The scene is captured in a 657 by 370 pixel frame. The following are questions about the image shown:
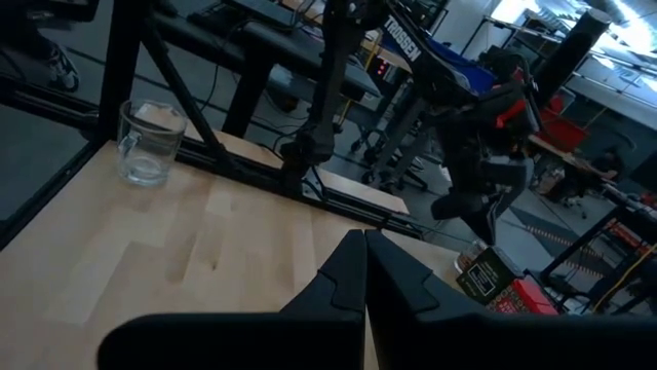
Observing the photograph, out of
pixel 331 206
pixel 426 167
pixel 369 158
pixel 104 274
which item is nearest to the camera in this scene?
pixel 104 274

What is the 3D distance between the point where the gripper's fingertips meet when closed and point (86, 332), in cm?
41.2

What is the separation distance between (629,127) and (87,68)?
252.93 inches

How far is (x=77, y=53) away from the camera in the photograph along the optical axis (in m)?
2.26

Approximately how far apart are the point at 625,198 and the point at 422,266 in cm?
324.9

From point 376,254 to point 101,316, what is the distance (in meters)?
0.44

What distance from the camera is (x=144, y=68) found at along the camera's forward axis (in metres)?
2.52

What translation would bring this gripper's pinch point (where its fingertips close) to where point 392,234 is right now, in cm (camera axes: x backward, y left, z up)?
(-44.3, -8.9, -6.1)

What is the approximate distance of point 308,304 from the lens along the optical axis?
60mm

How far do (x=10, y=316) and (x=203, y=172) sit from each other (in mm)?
385

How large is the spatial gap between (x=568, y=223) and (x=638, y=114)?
1.81 m

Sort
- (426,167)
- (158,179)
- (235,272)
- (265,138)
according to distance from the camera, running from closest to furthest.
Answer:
1. (235,272)
2. (158,179)
3. (265,138)
4. (426,167)

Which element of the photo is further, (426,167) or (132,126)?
(426,167)

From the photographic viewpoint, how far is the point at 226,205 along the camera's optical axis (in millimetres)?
642

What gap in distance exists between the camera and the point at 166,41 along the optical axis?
94.0 centimetres

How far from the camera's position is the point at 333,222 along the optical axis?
76.7 centimetres

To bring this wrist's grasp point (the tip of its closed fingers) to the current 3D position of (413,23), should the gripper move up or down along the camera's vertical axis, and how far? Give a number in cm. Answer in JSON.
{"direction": "up", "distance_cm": 27.9}

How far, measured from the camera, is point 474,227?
51.6cm

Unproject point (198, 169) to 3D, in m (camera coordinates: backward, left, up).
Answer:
(-0.688, 0.276, 0.036)

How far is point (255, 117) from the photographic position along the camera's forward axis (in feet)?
9.20

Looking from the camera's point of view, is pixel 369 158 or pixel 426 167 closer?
pixel 369 158

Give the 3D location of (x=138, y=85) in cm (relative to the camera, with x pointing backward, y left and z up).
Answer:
(-232.4, 136.2, 70.6)

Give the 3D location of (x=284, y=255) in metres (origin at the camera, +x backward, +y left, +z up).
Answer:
(-0.611, 0.087, -0.125)

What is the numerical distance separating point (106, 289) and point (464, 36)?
6022 mm

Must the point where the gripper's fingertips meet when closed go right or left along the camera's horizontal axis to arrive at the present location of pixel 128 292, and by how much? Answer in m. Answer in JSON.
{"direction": "left", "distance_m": 0.272}

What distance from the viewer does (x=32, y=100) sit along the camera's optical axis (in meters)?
0.60

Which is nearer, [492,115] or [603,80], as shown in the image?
[492,115]
